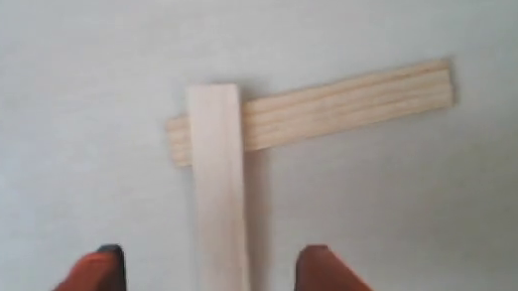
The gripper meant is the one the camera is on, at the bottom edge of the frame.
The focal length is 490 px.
After a 0.2 m push forward along its pointing axis, is the end effector still shy of the pale wooden stick at (213, 104)? -> No
Does the ray from the fingers go within 0.04 m of the pale wooden stick at (213, 104)? -> Yes
